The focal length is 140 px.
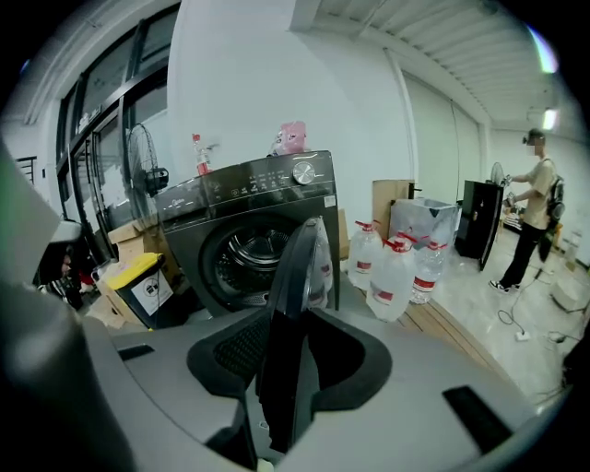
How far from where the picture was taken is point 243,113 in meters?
0.83

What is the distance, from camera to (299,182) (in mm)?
380

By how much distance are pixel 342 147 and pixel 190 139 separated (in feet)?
4.14

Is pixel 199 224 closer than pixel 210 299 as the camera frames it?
Yes

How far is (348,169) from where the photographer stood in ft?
3.65

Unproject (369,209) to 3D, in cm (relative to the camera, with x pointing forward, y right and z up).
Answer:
(128.2, 76.2, 29.7)

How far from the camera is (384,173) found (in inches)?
46.41

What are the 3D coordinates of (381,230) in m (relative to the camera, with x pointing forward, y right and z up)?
(1.368, 0.956, 0.102)

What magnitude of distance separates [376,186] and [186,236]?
1.51 metres

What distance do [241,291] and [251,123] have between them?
1.17m

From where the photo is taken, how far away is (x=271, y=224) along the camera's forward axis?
1.421ft

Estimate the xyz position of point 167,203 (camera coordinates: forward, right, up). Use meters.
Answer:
(0.347, -0.400, 0.115)

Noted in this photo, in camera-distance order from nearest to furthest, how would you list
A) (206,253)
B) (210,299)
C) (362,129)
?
(206,253) → (210,299) → (362,129)

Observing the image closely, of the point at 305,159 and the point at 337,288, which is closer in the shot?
the point at 305,159

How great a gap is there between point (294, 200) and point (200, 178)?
286mm

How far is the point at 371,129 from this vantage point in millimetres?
1004

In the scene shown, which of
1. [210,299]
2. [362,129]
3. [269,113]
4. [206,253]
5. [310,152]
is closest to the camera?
[310,152]

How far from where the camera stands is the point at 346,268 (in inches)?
48.20

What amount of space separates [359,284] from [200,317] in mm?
1303

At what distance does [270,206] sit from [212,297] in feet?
1.43

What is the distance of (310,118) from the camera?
91.6 centimetres

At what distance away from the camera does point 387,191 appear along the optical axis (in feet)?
4.04

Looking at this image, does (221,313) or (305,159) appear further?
(221,313)
